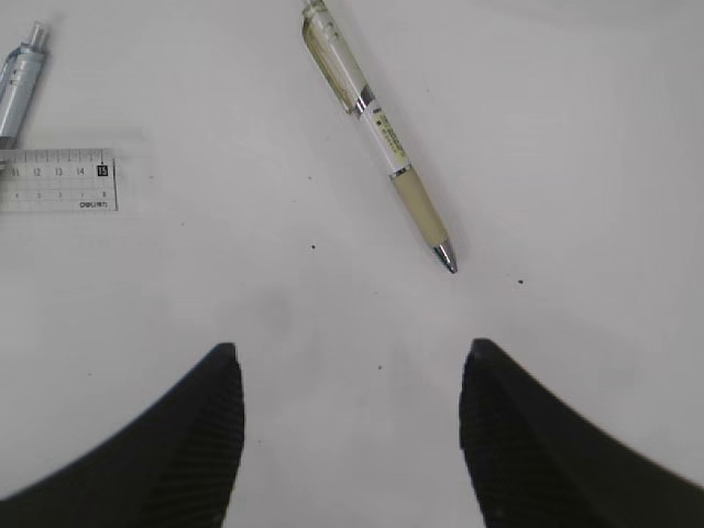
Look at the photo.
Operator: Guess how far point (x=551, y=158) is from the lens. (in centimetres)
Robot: 25.4 centimetres
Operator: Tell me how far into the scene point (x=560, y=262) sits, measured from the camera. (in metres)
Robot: 0.259 metres
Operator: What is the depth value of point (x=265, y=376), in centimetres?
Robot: 26.8 centimetres
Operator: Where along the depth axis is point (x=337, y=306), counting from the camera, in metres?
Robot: 0.263 metres
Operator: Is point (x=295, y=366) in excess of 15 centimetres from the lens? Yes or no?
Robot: yes
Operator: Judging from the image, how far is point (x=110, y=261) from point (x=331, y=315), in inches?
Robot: 4.3 inches
